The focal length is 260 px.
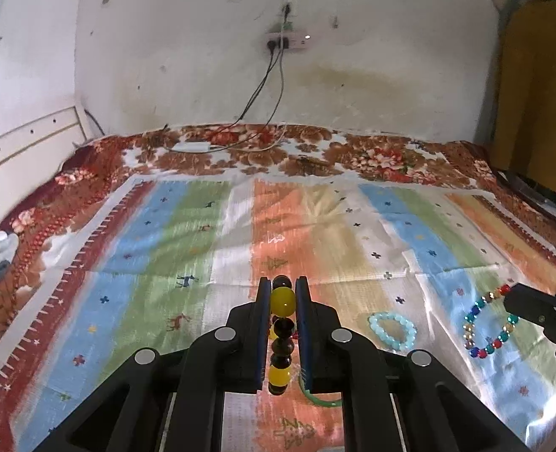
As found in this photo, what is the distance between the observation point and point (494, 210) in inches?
28.24

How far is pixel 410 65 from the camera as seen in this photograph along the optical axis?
0.903 metres

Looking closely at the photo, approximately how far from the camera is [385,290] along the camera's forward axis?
0.394m

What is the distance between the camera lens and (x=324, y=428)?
21.0 centimetres

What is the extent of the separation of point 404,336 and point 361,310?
0.079 m

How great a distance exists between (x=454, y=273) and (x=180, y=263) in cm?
52.4

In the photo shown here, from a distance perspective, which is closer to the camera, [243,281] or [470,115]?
[243,281]

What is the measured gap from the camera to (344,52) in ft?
2.891

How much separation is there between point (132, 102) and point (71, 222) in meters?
0.709

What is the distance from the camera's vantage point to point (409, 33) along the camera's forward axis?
31.99 inches

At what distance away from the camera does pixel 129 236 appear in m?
0.477

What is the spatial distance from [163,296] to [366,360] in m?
0.360

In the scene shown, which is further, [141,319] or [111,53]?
[111,53]

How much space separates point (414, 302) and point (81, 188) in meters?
0.906

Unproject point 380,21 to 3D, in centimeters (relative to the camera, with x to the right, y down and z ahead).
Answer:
(43.8, -87.9, 79.0)

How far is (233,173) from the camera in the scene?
779 millimetres

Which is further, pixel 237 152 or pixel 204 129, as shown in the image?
pixel 204 129

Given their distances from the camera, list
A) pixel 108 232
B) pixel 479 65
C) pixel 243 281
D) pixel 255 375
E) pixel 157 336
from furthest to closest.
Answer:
pixel 479 65 > pixel 108 232 > pixel 243 281 > pixel 157 336 > pixel 255 375

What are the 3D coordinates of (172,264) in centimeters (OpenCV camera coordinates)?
(-18.4, 6.6, 42.1)

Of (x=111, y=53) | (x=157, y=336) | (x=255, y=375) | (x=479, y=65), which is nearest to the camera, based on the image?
(x=255, y=375)

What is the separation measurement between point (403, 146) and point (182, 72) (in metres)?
1.012

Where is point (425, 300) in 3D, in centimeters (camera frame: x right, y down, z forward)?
(24.8, 12.6, 37.2)

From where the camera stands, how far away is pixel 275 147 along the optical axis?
0.943 metres
